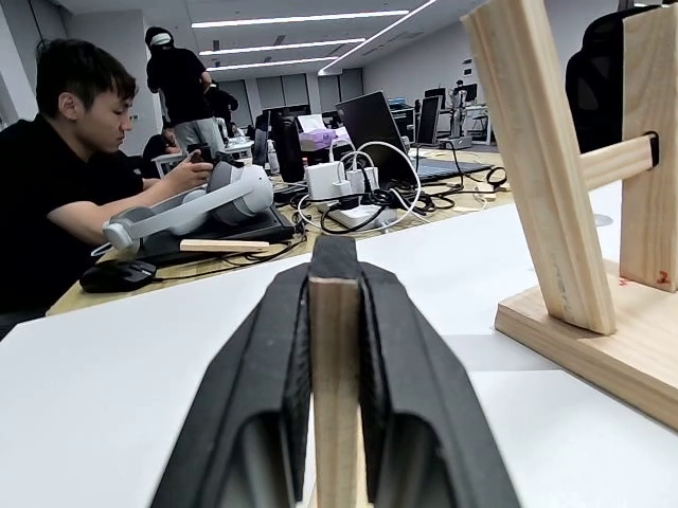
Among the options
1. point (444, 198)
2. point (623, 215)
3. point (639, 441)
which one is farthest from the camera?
point (444, 198)

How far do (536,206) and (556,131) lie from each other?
0.044 metres

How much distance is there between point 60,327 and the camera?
0.314m

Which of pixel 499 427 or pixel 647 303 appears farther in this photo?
pixel 647 303

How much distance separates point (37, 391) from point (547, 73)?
38.4cm

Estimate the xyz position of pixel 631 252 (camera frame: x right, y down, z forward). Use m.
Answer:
(0.227, -0.007, 0.246)

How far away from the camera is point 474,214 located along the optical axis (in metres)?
0.485

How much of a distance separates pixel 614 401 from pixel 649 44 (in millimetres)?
227

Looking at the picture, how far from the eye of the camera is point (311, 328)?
0.255 ft

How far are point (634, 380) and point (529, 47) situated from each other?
181 millimetres

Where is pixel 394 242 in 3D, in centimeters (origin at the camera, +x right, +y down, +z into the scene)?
(7.5, -2.5, 41.7)

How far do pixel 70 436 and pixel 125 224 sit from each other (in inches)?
16.16

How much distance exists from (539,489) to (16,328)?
0.454 m

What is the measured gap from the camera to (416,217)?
52.9 centimetres

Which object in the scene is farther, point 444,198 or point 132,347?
point 444,198

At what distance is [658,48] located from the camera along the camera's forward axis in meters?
0.198

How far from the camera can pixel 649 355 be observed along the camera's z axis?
0.580 feet

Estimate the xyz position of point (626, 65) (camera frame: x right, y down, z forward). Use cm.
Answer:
(20.1, -13.6, 21.8)

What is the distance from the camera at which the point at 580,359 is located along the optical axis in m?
0.195

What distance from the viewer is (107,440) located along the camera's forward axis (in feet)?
0.633

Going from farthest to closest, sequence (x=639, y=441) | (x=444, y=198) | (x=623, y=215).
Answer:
(x=444, y=198)
(x=623, y=215)
(x=639, y=441)

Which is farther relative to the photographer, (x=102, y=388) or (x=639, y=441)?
(x=102, y=388)

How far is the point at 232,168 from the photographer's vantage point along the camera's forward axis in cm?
55.0
